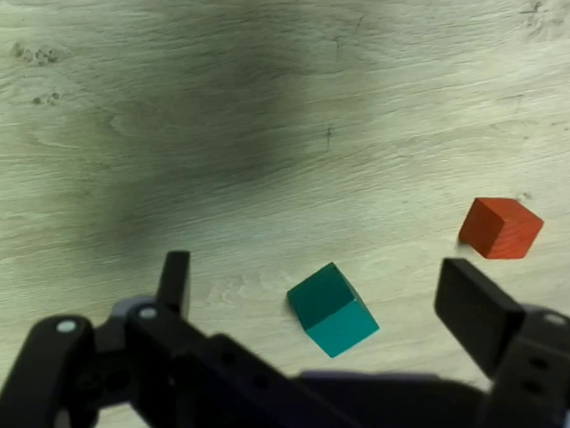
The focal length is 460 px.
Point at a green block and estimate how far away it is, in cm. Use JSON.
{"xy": [336, 320], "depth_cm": 38.2}
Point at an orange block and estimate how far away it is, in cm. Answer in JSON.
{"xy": [502, 226], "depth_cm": 37.7}
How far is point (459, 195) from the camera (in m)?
0.399
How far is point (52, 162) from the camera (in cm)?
31.4
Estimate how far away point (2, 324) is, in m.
0.382
